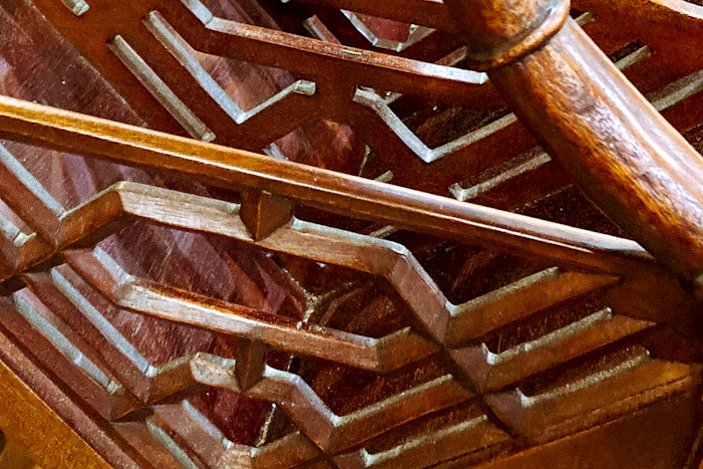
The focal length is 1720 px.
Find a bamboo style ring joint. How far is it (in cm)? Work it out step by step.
Location: (524, 39)
Endpoints: (474, 69), (568, 6)
Span in the image = sqrt((568 - 474)**2 + (69 - 6)**2) = 113 px
Actual span ~ 3.7 cm
Distance from the camera = focal length * actual span / span in the image = 1720 * 3.7 / 113 = 56.3 cm
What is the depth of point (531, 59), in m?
0.57
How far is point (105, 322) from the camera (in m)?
0.67
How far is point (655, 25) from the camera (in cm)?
71.6
